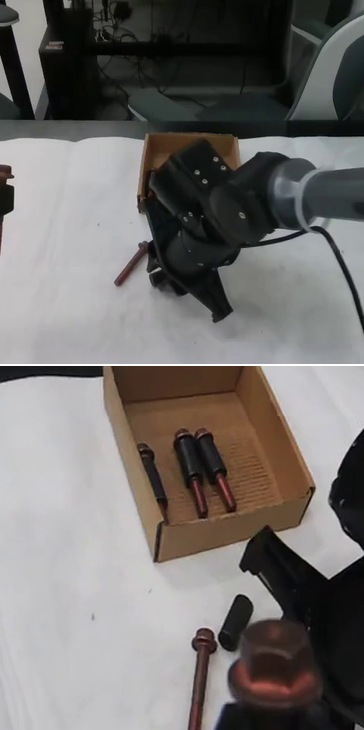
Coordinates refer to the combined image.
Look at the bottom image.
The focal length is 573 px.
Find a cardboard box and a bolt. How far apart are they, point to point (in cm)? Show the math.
Cardboard box: pixel (232, 529), depth ≈ 40.8 cm
Bolt: pixel (271, 662), depth ≈ 10.0 cm
Difference in the image plane ≈ 5.6 cm
Depth difference = 40.8 - 10.0 = 30.8 cm
Distance = √(difference in the image plane² + depth difference²) = √(5.6² + 30.8²) = 31.3 cm
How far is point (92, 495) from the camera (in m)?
0.42
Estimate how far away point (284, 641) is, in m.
0.10
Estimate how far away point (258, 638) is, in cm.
10.2
